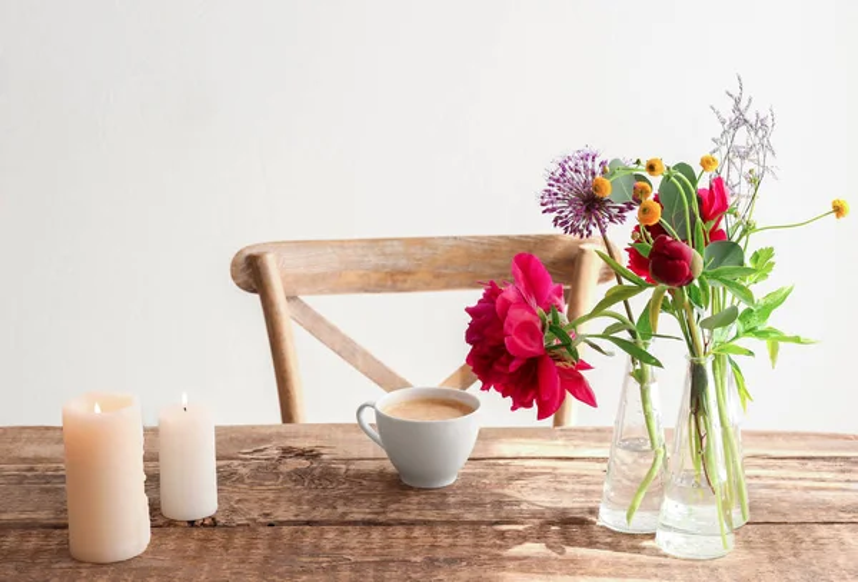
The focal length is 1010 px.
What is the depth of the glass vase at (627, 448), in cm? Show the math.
Edges: (652, 368), (623, 533)
Real span ≈ 14.1 cm
Span in the image = √((652 - 623)² + (533 - 368)²) = 168 px
Distance from the camera = focal length · real span / span in the image = 1010 · 14.1 / 168 = 84.8 cm
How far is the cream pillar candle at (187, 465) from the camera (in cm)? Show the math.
Edges: (185, 393), (188, 521)
Real span ≈ 11.2 cm
Span in the image = √((188 - 185)² + (521 - 393)²) = 128 px
Distance from the camera = focal length · real span / span in the image = 1010 · 11.2 / 128 = 88.4 cm
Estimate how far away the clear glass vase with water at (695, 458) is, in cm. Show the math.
Edges: (727, 369), (695, 558)
Real span ≈ 15.2 cm
Span in the image = √((727 - 695)² + (558 - 369)²) = 192 px
Distance from the camera = focal length · real span / span in the image = 1010 · 15.2 / 192 = 80.0 cm
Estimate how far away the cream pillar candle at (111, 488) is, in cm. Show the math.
Edges: (101, 392), (111, 563)
Real span ≈ 13.4 cm
Span in the image = √((111 - 101)² + (563 - 392)²) = 171 px
Distance from the camera = focal length · real span / span in the image = 1010 · 13.4 / 171 = 79.1 cm
